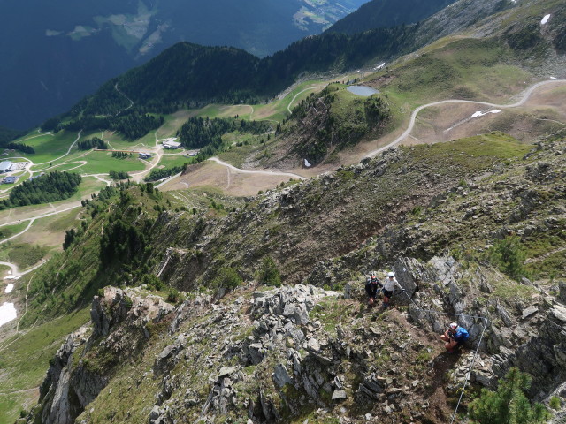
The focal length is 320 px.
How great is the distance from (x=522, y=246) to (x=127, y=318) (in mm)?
48408

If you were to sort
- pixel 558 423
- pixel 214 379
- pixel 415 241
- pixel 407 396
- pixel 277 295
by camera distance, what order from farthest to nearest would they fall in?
pixel 415 241 → pixel 277 295 → pixel 214 379 → pixel 407 396 → pixel 558 423

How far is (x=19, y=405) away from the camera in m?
68.3

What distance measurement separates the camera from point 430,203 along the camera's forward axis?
1887 inches

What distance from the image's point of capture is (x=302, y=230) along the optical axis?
57.8 metres

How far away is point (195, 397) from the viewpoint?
987 inches

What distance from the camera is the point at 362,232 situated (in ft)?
169

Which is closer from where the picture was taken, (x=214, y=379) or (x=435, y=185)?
(x=214, y=379)

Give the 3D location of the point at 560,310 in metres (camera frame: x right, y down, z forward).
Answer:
(13.05, 4.64, 15.00)

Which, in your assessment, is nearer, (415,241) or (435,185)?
(415,241)

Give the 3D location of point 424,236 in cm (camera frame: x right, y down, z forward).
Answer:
(1638, 281, 3678)

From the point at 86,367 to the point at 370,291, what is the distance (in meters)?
42.2

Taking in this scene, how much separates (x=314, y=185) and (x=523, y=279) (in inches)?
1866

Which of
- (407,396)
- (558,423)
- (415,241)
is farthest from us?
(415,241)

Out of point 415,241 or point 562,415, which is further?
point 415,241

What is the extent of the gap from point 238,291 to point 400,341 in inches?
1050

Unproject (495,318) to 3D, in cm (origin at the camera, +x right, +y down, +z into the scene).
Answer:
(1175, 589, 1761)

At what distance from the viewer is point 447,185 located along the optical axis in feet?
164

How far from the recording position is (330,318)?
2416 cm

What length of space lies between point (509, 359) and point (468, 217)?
23423 mm

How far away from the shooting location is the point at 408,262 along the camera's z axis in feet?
79.5

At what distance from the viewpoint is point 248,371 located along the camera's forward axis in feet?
78.0

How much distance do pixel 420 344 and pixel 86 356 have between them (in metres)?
46.9
